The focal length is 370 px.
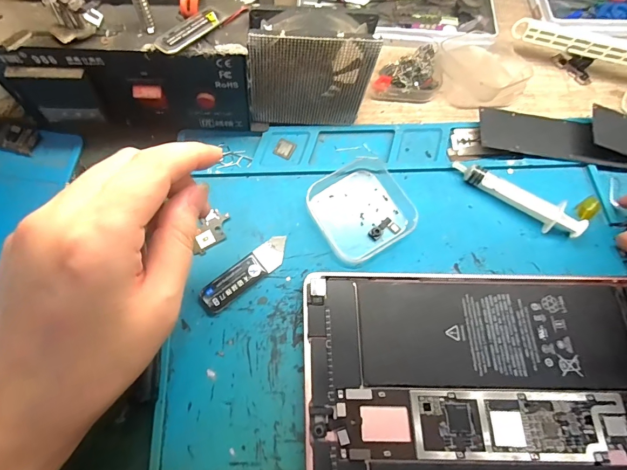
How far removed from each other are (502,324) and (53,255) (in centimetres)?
25.0

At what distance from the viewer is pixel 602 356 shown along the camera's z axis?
251 mm

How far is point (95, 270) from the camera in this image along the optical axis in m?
0.128

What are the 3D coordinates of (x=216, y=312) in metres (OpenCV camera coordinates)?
(-0.063, 0.049, 0.239)

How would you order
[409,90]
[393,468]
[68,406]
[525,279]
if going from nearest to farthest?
[68,406]
[393,468]
[525,279]
[409,90]

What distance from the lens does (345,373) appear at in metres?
0.234

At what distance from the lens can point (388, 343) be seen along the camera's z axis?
0.800ft

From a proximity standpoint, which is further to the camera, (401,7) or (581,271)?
(401,7)

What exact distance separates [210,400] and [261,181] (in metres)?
0.148

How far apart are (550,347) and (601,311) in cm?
4.3

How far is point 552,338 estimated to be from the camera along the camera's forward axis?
9.94 inches

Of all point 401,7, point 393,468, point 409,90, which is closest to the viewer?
point 393,468

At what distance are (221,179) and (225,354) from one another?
4.80 inches

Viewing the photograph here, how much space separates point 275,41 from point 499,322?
0.221 meters

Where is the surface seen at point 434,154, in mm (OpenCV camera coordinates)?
(90, -62, 291)

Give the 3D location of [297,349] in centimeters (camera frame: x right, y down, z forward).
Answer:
(-1.1, 7.1, 23.9)

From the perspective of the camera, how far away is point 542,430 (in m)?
0.234

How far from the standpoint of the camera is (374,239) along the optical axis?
0.267 meters

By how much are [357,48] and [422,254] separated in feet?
0.466

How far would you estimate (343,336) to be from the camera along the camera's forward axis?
0.791ft

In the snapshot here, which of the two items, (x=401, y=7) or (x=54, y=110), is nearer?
(x=54, y=110)

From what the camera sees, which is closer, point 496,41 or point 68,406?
point 68,406

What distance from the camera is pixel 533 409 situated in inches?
9.36
